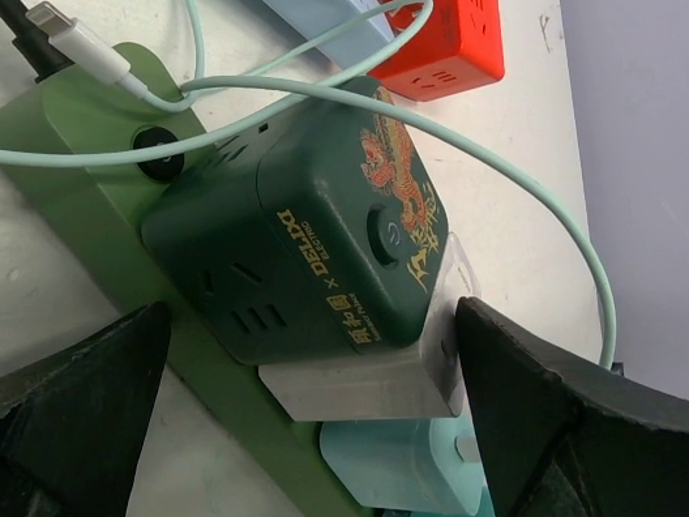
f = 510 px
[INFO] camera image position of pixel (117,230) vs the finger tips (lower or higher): higher
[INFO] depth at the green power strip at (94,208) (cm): 13.4
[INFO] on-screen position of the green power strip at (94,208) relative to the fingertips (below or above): above
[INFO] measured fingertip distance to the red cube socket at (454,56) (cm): 16.7
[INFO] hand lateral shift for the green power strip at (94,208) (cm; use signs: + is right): -5.7
